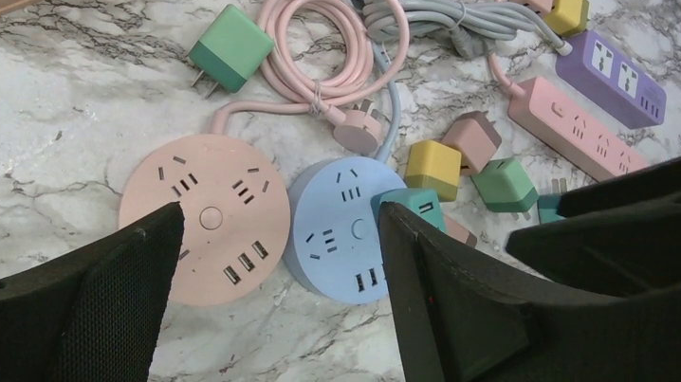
From the camera's view, the hand is located, with respect to the round blue power strip, on the left.
To place the teal plug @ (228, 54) at the round blue power strip, the robot would have to move it horizontally to the right in the image.
In this shot, the vertical image direction of the round blue power strip with respect to the teal plug is down.
